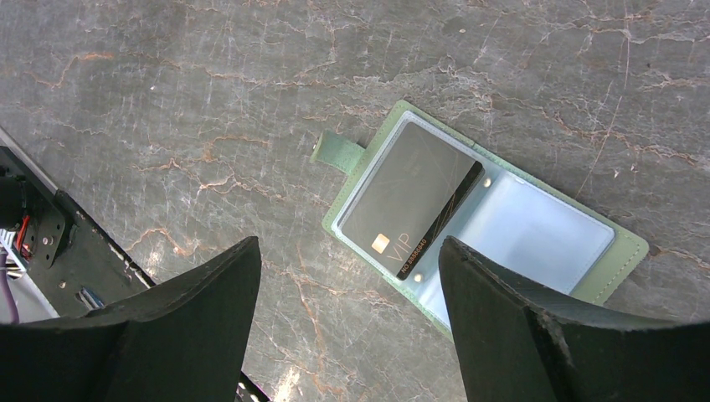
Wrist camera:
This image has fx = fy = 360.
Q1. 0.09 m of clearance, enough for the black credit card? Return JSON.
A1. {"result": true}

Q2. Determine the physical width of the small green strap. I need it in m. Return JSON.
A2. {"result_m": 0.020}

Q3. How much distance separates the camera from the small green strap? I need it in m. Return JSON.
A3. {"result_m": 0.243}

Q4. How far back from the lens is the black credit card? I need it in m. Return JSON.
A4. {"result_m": 0.221}

